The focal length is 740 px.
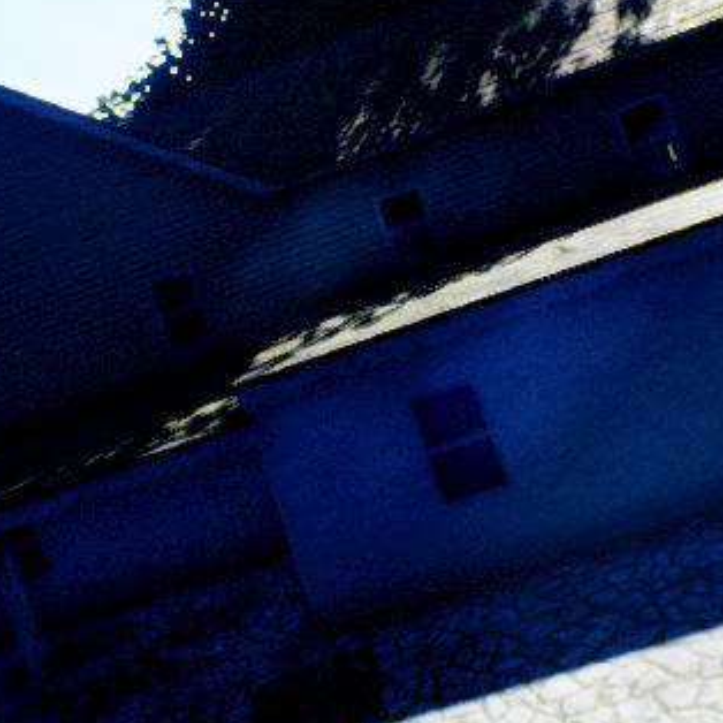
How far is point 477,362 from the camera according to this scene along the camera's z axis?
31.4ft

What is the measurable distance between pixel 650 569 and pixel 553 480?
1706mm

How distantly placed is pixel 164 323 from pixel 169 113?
7.44 metres

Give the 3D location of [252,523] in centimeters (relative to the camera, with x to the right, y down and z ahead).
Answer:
(-218, 325, 1561)

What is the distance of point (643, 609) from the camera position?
7429mm

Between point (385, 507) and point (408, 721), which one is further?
point (385, 507)

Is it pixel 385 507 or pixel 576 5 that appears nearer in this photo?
pixel 385 507

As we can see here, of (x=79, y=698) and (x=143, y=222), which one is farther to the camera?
(x=143, y=222)

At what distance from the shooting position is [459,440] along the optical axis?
9691 mm

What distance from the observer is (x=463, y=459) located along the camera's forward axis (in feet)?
32.8

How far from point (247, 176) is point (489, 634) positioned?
9801 mm

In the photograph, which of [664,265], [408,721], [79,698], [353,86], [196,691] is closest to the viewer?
[408,721]

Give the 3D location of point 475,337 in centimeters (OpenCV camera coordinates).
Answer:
(151, -34, 954)

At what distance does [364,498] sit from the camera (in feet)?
32.7

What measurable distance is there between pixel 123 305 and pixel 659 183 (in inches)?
432

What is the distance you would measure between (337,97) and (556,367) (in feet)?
32.7

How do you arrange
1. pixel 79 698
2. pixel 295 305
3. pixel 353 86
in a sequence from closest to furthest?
1. pixel 79 698
2. pixel 295 305
3. pixel 353 86

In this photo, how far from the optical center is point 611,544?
30.6ft

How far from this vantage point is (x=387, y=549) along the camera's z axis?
998 cm

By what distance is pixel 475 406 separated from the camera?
32.7 ft

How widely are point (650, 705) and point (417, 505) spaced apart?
431cm

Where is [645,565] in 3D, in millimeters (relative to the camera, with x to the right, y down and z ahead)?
(3242, 2278, 8365)

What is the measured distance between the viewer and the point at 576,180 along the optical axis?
1388 centimetres
